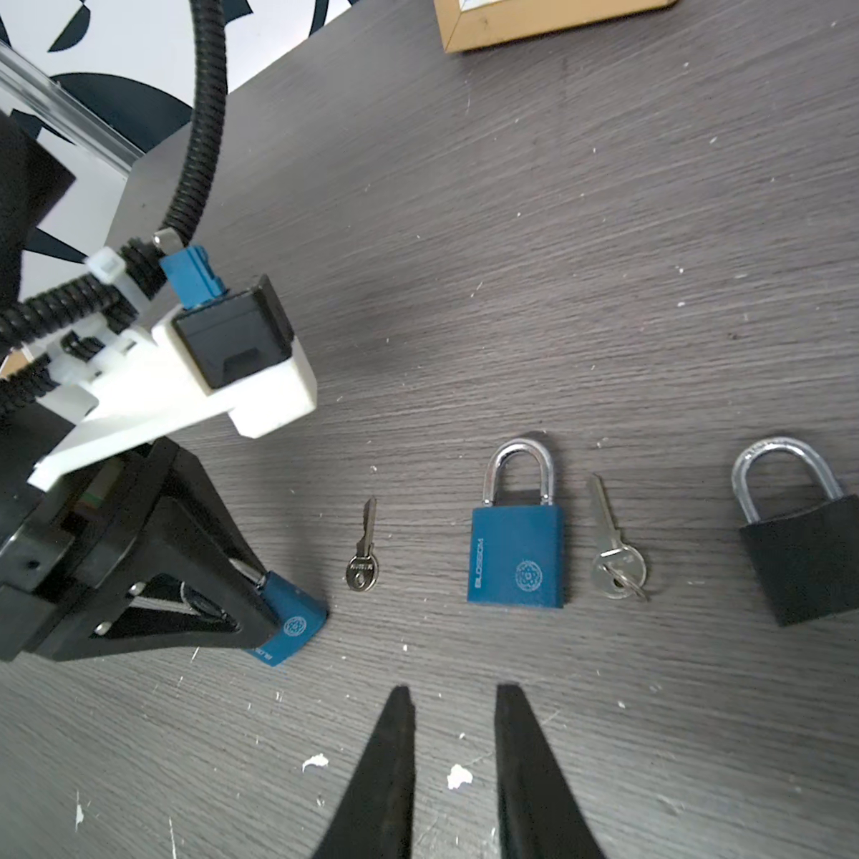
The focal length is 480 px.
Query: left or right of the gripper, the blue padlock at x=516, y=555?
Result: right
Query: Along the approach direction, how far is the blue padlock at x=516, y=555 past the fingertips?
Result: 80 mm
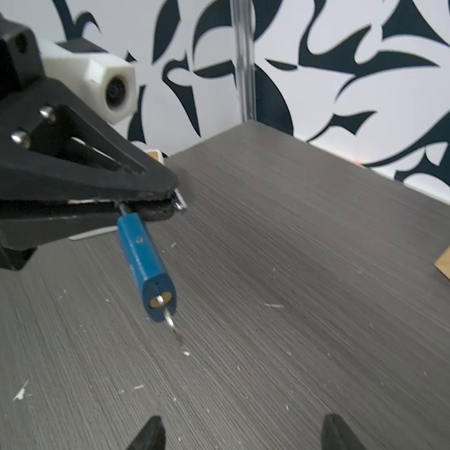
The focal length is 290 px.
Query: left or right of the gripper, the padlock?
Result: left
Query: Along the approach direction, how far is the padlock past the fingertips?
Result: 43 mm
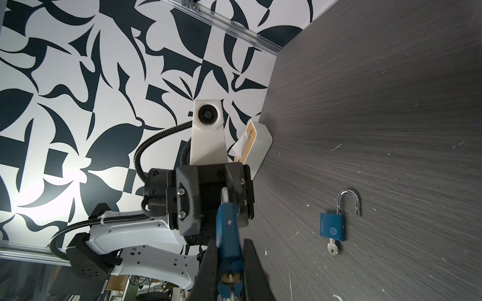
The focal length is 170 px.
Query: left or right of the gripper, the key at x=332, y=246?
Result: right
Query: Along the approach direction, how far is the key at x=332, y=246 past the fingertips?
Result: 104 mm
